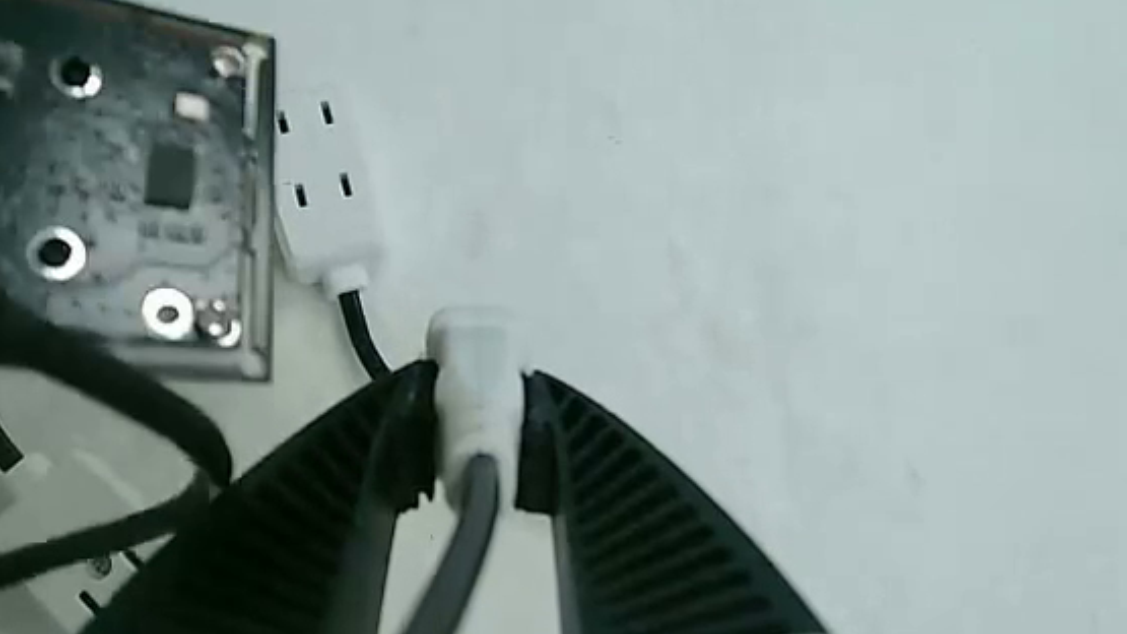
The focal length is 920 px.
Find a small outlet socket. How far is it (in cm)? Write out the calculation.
Location: (323, 192)
Edge pixels: (320, 88), (333, 294)
Span in the image = √((333 − 320)² + (294 − 88)²) = 206 px
Physical span ≈ 5.7 cm
Depth = focal length × physical span / span in the image = 920 × 5.7 / 206 = 25.5 cm
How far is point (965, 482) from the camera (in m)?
0.238
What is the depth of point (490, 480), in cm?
11.8
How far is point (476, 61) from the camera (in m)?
0.281
